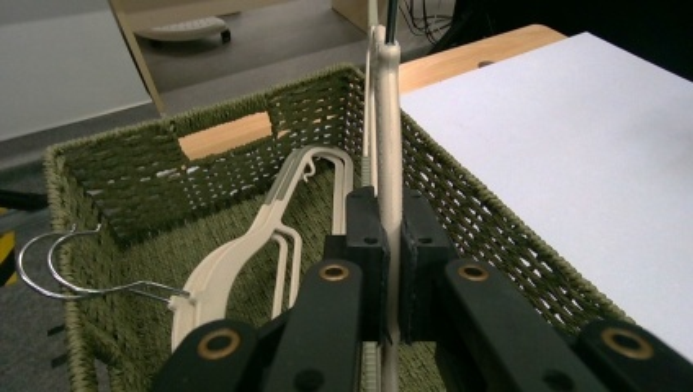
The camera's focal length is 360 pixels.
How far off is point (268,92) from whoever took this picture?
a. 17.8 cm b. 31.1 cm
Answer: b
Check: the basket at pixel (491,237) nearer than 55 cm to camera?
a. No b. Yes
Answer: b
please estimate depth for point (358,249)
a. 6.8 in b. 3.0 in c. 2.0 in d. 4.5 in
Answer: b
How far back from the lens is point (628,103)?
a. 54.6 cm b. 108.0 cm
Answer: a
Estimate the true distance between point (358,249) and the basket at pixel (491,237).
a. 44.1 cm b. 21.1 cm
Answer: b
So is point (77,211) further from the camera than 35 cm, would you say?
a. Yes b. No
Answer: b
